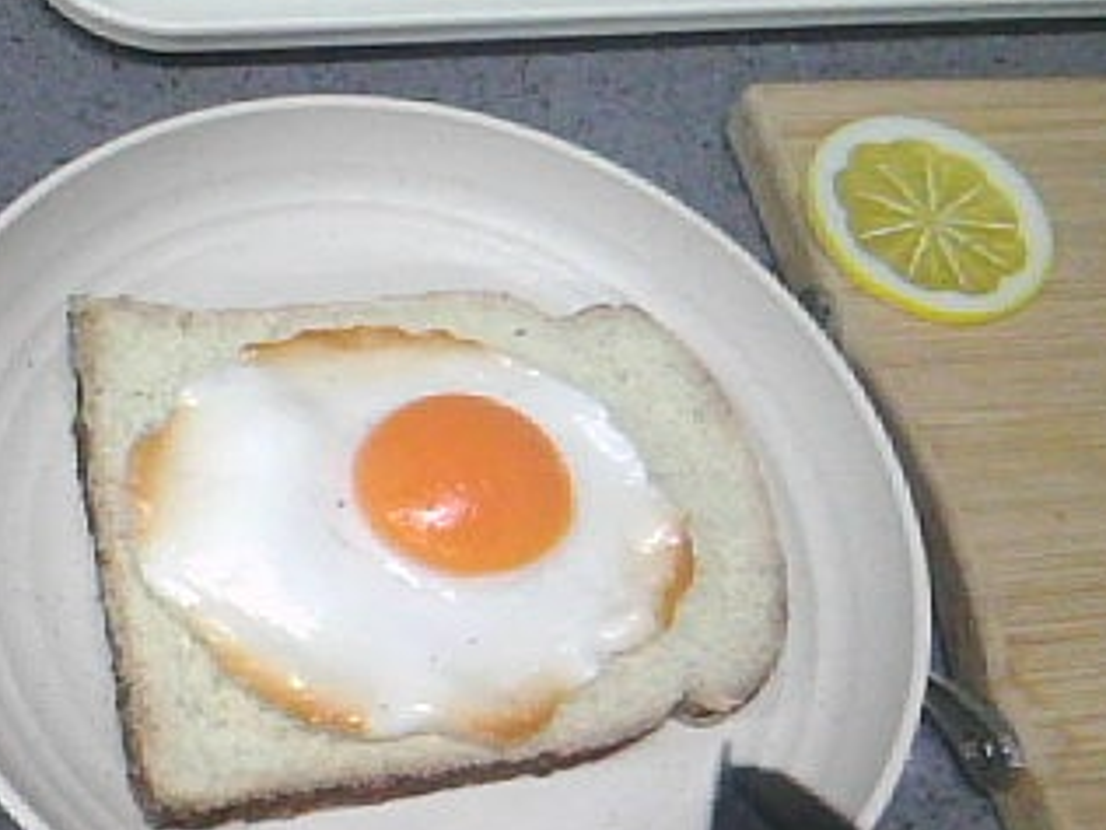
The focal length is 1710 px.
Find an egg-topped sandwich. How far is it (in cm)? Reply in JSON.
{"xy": [428, 544], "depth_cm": 31.4}
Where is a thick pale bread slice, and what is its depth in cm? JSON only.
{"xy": [218, 754], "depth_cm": 29.4}
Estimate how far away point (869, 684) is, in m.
0.327
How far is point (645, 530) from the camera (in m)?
0.329
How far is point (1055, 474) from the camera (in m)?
0.365
